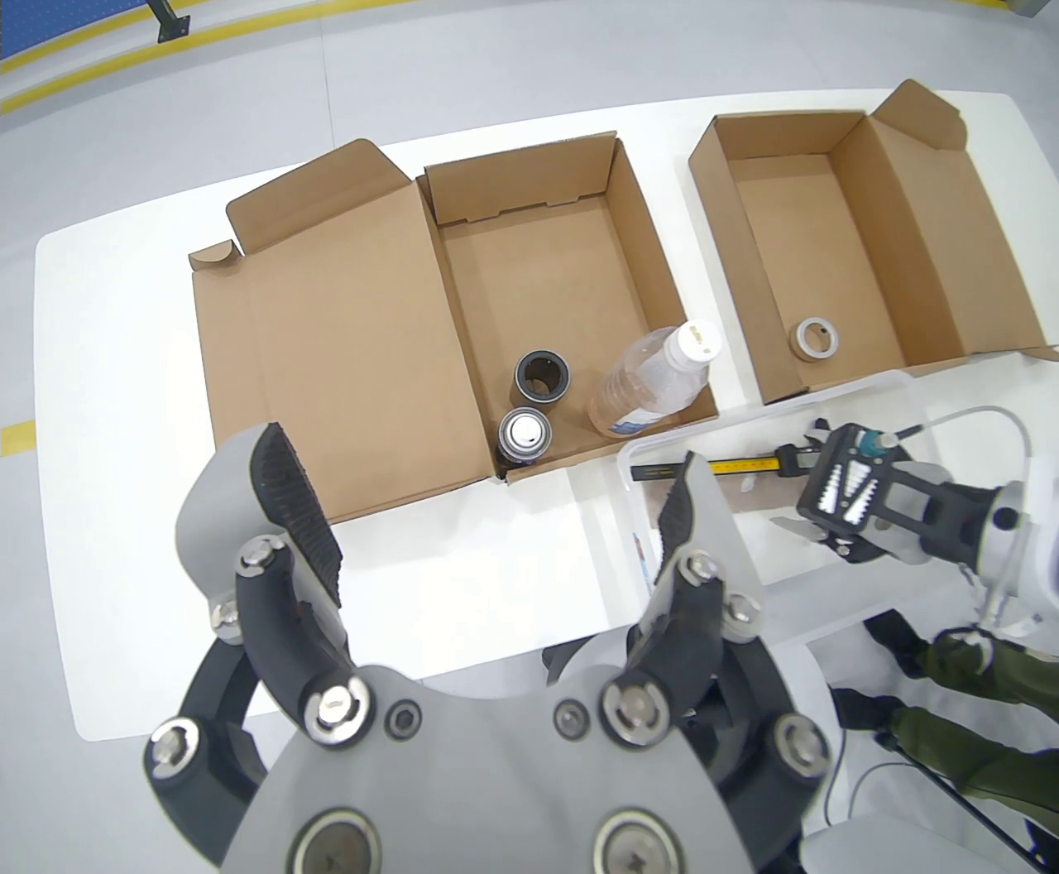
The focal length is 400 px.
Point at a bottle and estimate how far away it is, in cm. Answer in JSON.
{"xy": [654, 384], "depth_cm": 28.8}
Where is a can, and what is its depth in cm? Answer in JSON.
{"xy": [523, 433], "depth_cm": 31.9}
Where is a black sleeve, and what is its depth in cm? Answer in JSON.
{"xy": [542, 376], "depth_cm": 38.6}
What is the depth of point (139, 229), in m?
0.44
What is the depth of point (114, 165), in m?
1.31
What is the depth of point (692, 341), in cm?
24.9
